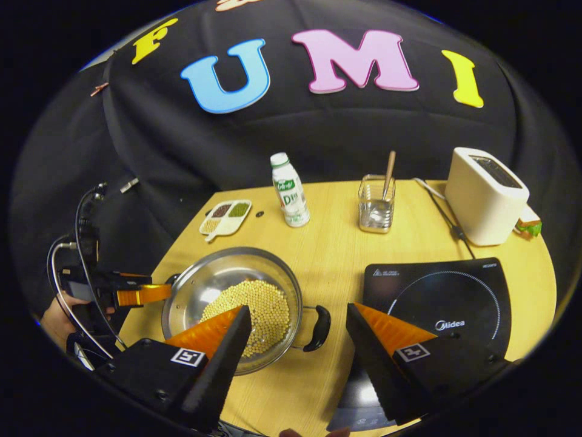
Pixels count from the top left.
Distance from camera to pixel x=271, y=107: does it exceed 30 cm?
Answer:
yes
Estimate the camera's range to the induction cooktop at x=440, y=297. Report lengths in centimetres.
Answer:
20 cm
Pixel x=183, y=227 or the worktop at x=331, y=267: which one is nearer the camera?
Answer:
the worktop at x=331, y=267
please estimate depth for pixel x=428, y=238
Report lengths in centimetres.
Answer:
36 cm
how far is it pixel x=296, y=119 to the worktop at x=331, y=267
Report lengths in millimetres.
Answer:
538 mm
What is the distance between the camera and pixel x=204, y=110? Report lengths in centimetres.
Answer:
56 cm
